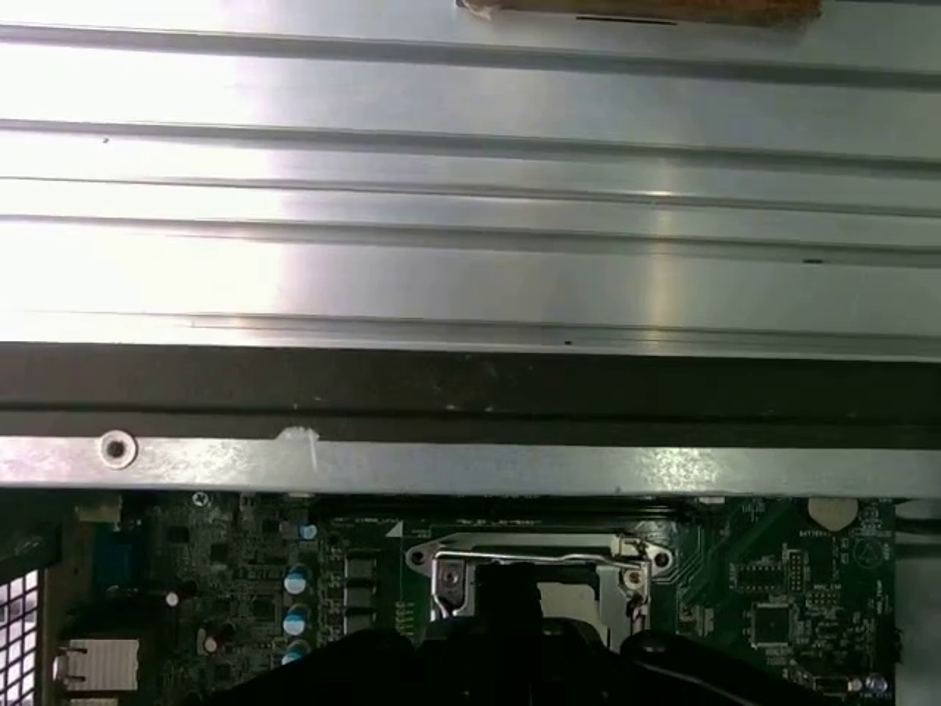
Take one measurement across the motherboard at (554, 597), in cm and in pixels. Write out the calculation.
Actual size ≈ 30.3 cm
Endpoints: (99, 599), (893, 597)
Size in pixels = √((893 - 99)² + (599 - 597)²) = 794 px
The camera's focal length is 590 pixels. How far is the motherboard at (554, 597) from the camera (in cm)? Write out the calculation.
Distance from the camera = focal length · actual size / size in pixels = 590 · 30.3 / 794 = 22.5 cm
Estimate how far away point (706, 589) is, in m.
0.23
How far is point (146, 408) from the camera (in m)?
0.07
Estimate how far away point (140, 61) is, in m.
0.24
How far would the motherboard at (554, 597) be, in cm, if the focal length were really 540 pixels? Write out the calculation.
Distance from the camera = focal length · actual size / size in pixels = 540 · 30.3 / 794 = 20.6 cm
